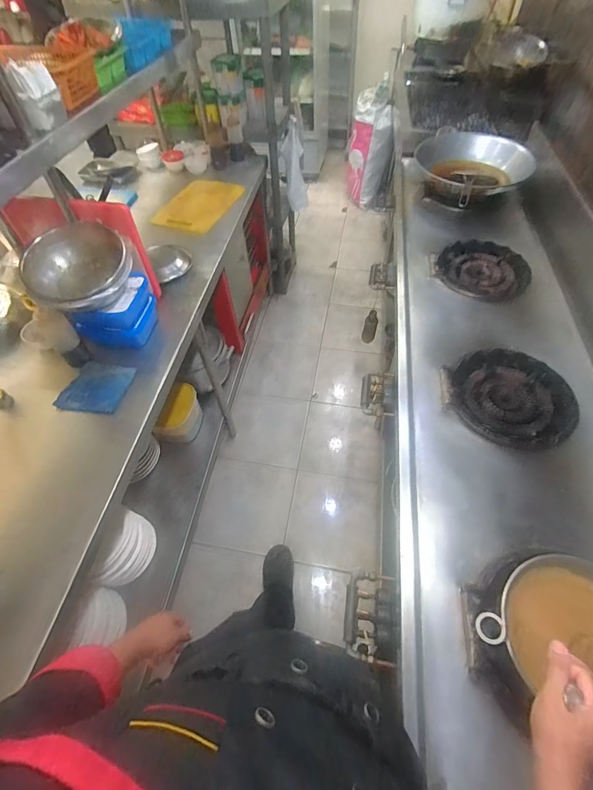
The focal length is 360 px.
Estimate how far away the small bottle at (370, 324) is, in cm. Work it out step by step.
Edges: (374, 308), (365, 343)
Actual size: about 15.8 cm
Apparent size = sqrt((374 - 365)^2 + (343 - 308)^2) = 36 px
Depth = focal length * actual size / apparent size = 360 * 15.8 / 36 = 158.0 cm
